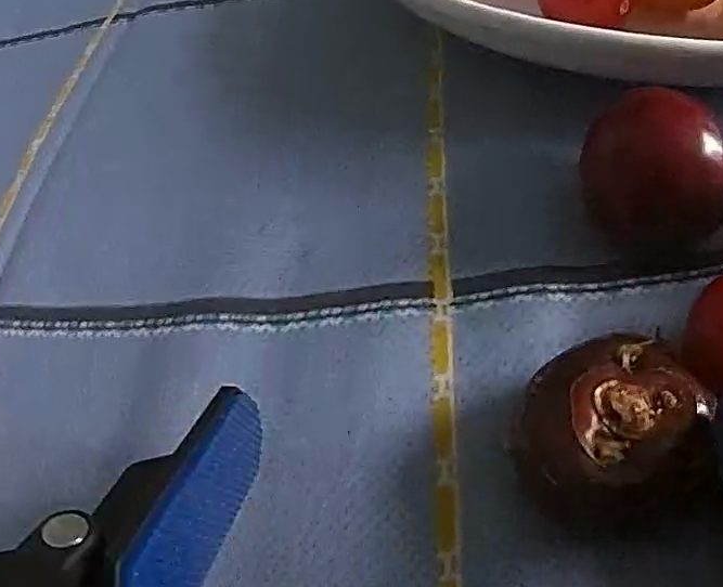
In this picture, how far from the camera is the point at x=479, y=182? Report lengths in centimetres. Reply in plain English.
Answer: The point at x=479, y=182 has a depth from the camera of 18.4 centimetres.
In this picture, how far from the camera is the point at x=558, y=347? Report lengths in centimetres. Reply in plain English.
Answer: The point at x=558, y=347 has a depth from the camera of 15.0 centimetres.
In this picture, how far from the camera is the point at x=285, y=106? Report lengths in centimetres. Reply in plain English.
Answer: The point at x=285, y=106 has a depth from the camera of 22.1 centimetres.
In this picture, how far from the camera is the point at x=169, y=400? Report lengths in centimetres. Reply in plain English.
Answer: The point at x=169, y=400 has a depth from the camera of 16.2 centimetres.
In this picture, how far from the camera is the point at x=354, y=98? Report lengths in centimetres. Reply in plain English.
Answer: The point at x=354, y=98 has a depth from the camera of 21.6 centimetres.
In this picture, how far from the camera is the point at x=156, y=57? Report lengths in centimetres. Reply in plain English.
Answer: The point at x=156, y=57 has a depth from the camera of 25.8 centimetres.
